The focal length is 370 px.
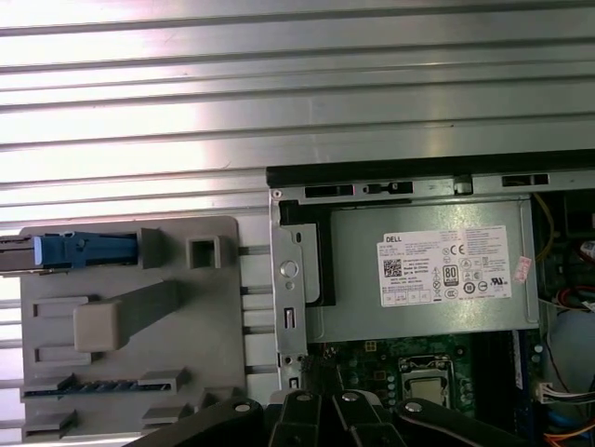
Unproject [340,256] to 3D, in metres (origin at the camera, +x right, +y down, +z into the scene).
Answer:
(0.025, 0.017, 0.213)

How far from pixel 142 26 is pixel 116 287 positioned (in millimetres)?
268

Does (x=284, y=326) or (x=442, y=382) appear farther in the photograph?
(x=442, y=382)

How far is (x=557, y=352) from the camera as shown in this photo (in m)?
0.358

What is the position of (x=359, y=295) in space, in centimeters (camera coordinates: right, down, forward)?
(3.6, 3.9, 21.3)

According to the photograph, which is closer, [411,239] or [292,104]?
[411,239]

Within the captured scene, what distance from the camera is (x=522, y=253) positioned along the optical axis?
214 mm

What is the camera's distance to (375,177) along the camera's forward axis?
0.672 feet

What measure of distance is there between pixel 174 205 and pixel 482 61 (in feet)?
1.153

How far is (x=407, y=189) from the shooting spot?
20.5 centimetres

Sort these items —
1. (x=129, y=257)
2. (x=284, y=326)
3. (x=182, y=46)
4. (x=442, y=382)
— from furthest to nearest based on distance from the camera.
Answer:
(x=182, y=46) > (x=442, y=382) > (x=129, y=257) > (x=284, y=326)

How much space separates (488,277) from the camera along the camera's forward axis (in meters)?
0.214

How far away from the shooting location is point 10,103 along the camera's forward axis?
37.5cm

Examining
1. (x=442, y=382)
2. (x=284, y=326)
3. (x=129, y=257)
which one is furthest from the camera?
(x=442, y=382)

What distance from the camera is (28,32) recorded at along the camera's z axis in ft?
1.235

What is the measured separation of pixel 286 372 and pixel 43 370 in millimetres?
298

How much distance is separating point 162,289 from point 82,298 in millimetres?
88

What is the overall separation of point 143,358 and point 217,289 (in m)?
0.099

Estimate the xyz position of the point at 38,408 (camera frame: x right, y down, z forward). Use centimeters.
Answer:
(-25.4, 17.7, 35.6)

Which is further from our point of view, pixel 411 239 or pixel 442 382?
pixel 442 382

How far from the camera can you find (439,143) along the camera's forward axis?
14.84 inches

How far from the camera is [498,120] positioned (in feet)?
1.241

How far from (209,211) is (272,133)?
0.102m
